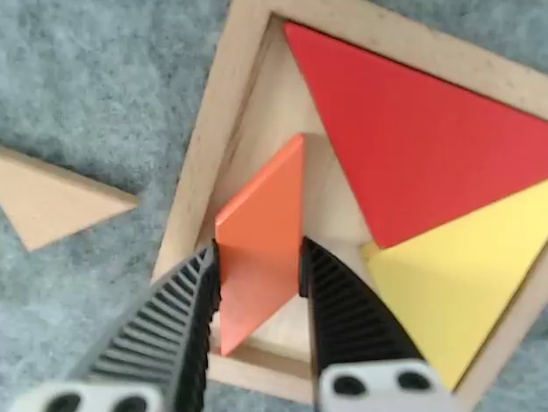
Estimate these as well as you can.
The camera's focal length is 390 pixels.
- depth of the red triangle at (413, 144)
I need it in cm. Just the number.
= 11.2
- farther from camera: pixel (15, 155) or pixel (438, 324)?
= pixel (438, 324)
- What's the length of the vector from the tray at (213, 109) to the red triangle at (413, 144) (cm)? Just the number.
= 5.7
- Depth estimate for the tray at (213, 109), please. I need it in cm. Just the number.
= 10.8
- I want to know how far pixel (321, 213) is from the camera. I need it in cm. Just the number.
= 12.7
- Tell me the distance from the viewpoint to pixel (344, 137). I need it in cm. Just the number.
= 11.1
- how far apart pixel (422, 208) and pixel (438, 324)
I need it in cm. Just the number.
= 4.5
